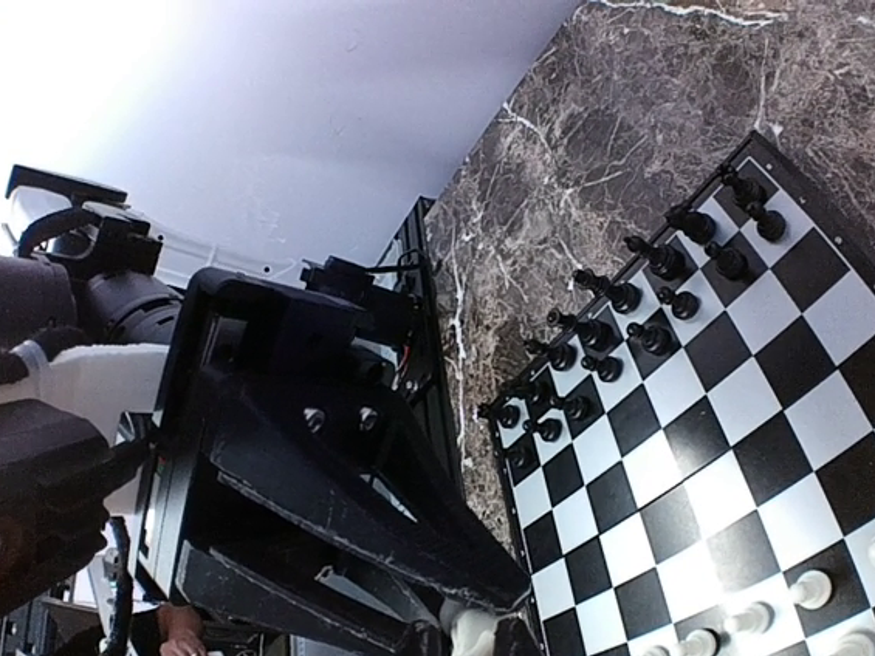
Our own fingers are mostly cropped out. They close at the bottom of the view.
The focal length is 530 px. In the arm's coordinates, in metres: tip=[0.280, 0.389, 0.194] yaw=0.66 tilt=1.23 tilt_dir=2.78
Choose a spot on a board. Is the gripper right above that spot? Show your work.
Board: at (742, 463)
Going straight down, the gripper lands at: (794, 602)
Offset right in the picture ≈ -0.018 m
Offset up in the picture ≈ 0.067 m
Picture right, in the arm's axes = (cos(yaw), sin(yaw)) = (cos(0.66), sin(0.66)) = (0.790, 0.613)
Picture up, in the arm's axes = (-sin(yaw), cos(yaw)) = (-0.613, 0.790)
Move = offset right · picture right + offset up · picture up = -0.018 · (0.790, 0.613) + 0.067 · (-0.613, 0.790) = (-0.055, 0.042) m
Target = tip + move = (0.280, 0.389) + (-0.055, 0.042) = (0.225, 0.431) m
Distance to move = √((-0.055)² + 0.042²) = 0.069 m
Lined up (within 0.02 m)? 0.069 ≥ 0.02, so no
